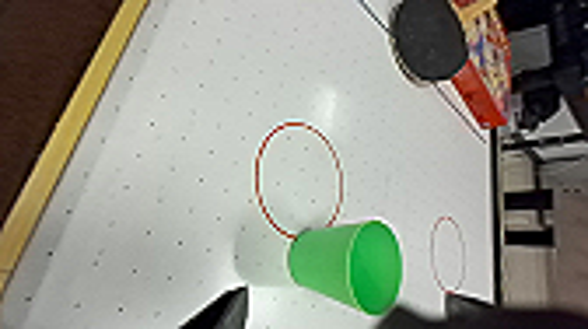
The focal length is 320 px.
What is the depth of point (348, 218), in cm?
36.8
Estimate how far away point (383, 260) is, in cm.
29.9
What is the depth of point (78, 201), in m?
0.203
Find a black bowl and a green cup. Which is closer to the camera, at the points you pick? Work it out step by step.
Black bowl: at (428, 40), depth ≈ 50.4 cm
Green cup: at (344, 267), depth ≈ 24.2 cm
Compare the depths: 24.2 < 50.4
Answer: green cup
